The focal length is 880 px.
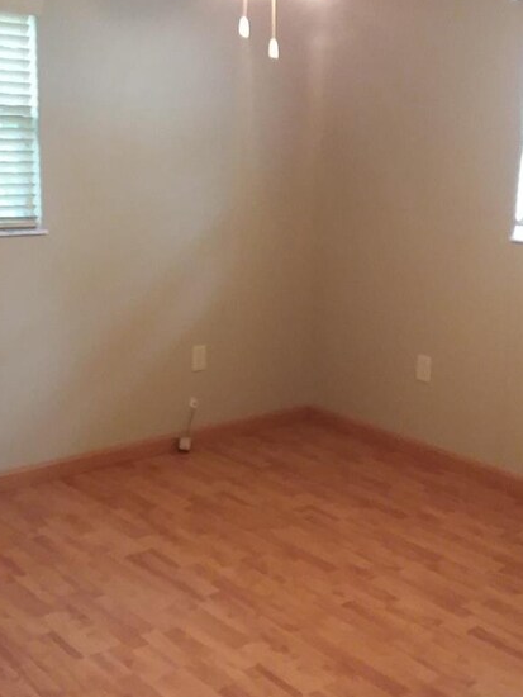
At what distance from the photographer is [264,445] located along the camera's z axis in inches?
171

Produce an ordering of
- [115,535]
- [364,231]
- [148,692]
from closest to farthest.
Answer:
[148,692], [115,535], [364,231]

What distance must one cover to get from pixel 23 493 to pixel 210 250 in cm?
140

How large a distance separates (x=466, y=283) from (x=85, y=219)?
1.68m

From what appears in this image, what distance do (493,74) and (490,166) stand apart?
1.23 ft

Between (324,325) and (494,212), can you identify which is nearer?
(494,212)

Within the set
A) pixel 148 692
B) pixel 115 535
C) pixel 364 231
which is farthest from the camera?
pixel 364 231

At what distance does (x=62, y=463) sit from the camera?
3832mm

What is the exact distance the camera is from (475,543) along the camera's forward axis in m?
3.36

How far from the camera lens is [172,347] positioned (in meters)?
4.11

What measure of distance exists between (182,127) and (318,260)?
1053 millimetres

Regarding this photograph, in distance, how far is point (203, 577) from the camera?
302 cm

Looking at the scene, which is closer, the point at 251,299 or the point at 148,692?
the point at 148,692

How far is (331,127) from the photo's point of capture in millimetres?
4377

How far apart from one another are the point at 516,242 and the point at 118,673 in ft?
7.69

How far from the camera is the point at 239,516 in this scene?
3.53 metres

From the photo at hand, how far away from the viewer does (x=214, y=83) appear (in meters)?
4.01

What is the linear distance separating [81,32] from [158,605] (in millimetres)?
2260

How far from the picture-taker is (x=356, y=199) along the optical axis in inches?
170

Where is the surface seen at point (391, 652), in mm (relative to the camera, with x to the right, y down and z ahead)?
(381, 890, 2615)

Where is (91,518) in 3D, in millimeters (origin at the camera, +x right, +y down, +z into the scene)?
(-672, 674, 3455)

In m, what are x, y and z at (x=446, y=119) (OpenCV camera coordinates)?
(0.80, -1.00, 3.89)
